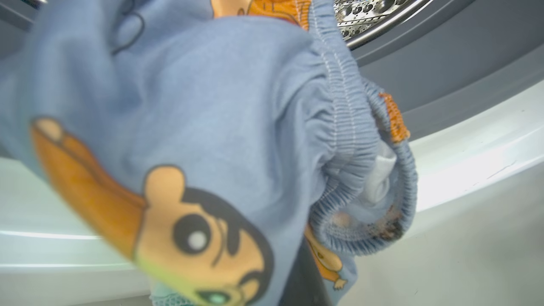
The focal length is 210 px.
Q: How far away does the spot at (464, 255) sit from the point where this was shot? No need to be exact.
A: 44 centimeters.
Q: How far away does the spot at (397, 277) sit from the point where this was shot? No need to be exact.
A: 37 centimeters.
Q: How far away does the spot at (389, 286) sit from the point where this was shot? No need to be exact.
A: 36 centimeters.
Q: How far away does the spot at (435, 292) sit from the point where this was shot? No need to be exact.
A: 37 centimeters.
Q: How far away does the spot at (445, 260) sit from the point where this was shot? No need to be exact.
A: 42 centimeters.
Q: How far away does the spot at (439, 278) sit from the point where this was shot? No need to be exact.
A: 39 centimeters.
